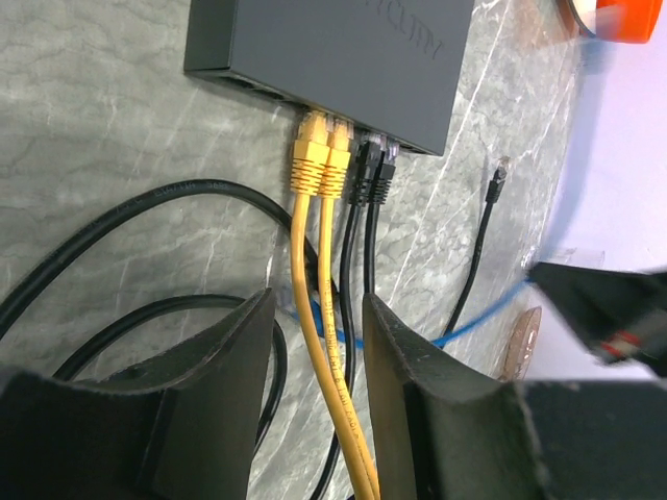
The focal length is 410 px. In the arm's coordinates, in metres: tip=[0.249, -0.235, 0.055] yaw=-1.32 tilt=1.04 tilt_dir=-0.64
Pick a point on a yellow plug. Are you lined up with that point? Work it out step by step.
Yellow plug: pixel (311, 150)
Where the gripper would land if lowered straight down: (237, 274)
Gap right in the image ≈ 0.026 m
Gap up in the image ≈ 0.051 m
Image right, in the arm's axes = (cos(yaw), sin(yaw)) = (cos(-1.32), sin(-1.32)) = (0.248, -0.969)
Image up, in the arm's axes = (-sin(yaw), cos(yaw)) = (0.969, 0.248)
Move = gap right · image right + gap up · image up = 0.026 · (0.248, -0.969) + 0.051 · (0.969, 0.248) = (0.056, -0.013) m
Goal = tip + move = (0.249, -0.235) + (0.056, -0.013) = (0.305, -0.248) m
Length of the move = √(0.056² + (-0.013)²) = 0.057 m
Lined up (within 0.02 m)? 0.057 ≥ 0.02, so no
